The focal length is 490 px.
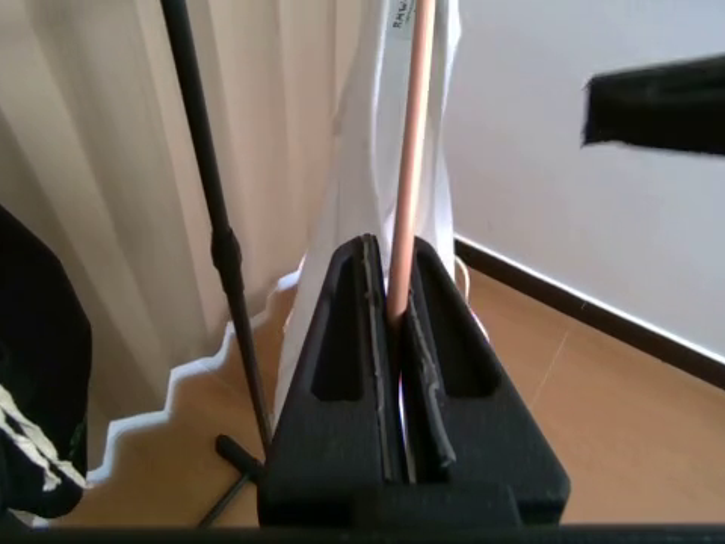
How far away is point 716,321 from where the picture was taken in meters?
1.298

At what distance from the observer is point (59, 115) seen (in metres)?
0.743

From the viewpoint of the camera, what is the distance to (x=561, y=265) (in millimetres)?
1497

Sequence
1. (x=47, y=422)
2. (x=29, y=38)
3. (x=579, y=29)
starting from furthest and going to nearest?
(x=579, y=29), (x=29, y=38), (x=47, y=422)

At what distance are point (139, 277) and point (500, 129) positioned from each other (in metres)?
1.009

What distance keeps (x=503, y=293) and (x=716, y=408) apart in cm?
65.4

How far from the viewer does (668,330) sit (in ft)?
4.586

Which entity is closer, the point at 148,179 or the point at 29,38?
the point at 29,38

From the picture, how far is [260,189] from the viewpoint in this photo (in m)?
1.223

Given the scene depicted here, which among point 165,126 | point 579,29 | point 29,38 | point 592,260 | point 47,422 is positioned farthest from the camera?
point 592,260

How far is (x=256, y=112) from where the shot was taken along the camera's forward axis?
1.069 metres

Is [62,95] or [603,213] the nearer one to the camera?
[62,95]

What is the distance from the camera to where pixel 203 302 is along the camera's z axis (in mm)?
1228

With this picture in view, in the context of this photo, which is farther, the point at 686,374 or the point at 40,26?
the point at 686,374

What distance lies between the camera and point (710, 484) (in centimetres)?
121.8

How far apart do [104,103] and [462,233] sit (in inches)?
45.74

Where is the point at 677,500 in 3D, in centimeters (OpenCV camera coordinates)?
(75.3, 54.9, 118.8)

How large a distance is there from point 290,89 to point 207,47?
29.3 cm

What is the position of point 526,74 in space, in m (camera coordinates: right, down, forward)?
(0.413, -0.499, 1.248)

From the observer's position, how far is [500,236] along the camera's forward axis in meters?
1.574

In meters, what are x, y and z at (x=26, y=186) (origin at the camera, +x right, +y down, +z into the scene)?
(-0.510, -0.130, 0.722)

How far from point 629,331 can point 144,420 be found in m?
1.392

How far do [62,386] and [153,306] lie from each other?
2.134ft
